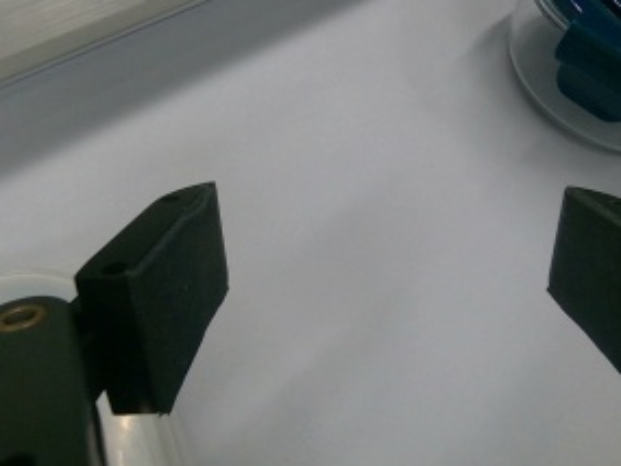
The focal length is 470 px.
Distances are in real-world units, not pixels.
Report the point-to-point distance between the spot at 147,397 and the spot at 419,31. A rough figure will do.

255 mm

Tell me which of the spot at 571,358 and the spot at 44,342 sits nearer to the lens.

the spot at 44,342

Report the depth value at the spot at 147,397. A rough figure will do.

81 mm

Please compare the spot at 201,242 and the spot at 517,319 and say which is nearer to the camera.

the spot at 201,242

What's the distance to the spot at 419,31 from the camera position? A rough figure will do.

270 mm

